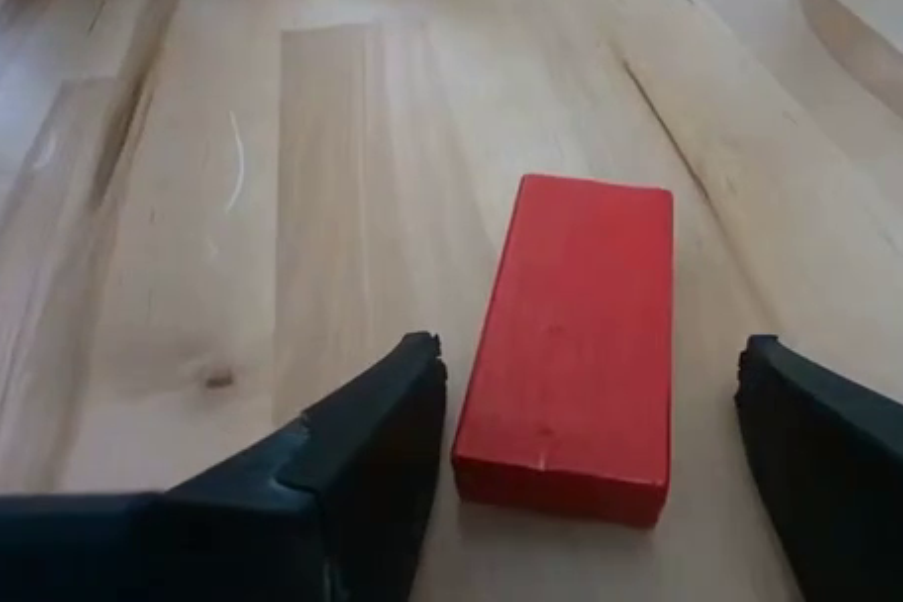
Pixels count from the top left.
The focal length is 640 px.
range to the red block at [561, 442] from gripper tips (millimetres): 24
